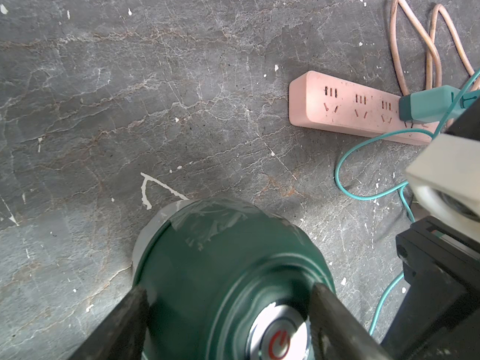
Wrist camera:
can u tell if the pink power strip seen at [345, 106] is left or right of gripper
right

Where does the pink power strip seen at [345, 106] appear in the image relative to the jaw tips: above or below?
above

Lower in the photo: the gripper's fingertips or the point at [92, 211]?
the gripper's fingertips

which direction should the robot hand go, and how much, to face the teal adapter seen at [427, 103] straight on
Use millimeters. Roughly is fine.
right 205 mm; up 23 mm

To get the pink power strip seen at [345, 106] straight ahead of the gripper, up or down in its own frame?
up

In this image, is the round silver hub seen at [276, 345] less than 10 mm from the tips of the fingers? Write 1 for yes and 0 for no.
0

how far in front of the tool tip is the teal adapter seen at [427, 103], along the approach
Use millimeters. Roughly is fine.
189 mm

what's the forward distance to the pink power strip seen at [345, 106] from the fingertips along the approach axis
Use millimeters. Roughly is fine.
173 mm

